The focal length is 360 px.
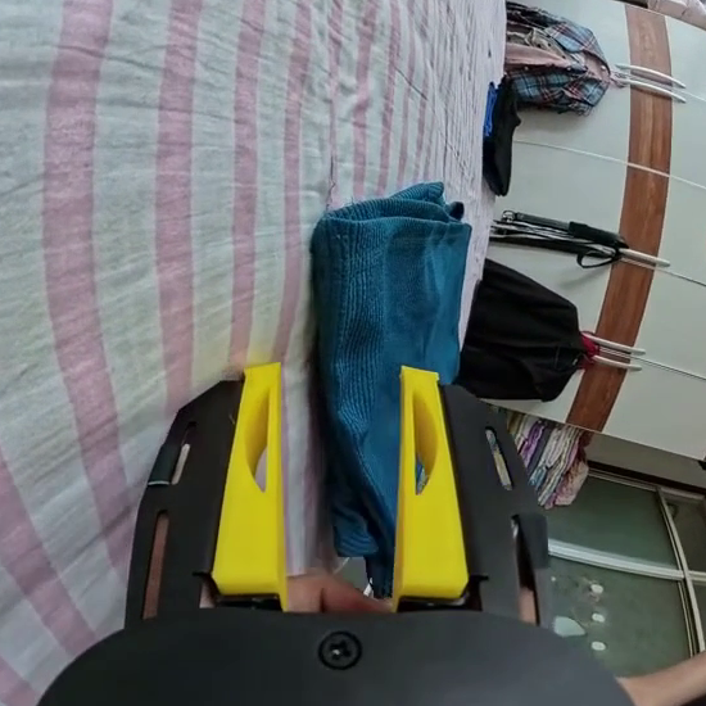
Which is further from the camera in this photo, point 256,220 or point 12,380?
point 256,220

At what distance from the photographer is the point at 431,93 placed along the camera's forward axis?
0.312 meters

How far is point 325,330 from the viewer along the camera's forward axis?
8.22 inches

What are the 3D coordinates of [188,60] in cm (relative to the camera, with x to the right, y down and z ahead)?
(-5.3, -9.9, 9.0)

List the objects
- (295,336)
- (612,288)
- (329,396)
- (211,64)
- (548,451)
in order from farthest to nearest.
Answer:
(548,451), (612,288), (329,396), (295,336), (211,64)

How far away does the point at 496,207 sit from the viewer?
1.807 meters

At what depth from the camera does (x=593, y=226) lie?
1629 mm

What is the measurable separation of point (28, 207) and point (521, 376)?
2.066m

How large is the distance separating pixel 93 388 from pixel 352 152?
0.665 ft

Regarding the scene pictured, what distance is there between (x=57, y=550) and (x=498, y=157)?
43.69 inches

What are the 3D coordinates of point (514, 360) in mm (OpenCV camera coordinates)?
(877, 32, 1858)

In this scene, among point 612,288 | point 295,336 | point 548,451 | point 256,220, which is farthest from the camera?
point 548,451

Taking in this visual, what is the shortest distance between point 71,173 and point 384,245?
0.197 meters

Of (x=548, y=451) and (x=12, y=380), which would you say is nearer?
(x=12, y=380)

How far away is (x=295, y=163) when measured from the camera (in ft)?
0.541

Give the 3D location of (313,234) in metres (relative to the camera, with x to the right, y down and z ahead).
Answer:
(-0.021, -0.065, 0.190)

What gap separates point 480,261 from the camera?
113.5 centimetres

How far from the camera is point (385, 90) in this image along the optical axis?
23.1 cm

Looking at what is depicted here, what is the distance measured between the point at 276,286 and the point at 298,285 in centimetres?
2.0

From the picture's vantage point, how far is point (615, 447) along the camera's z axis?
2460mm

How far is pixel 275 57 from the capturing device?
0.129 m

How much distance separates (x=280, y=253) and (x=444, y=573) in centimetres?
14.9

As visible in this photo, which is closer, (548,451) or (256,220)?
(256,220)
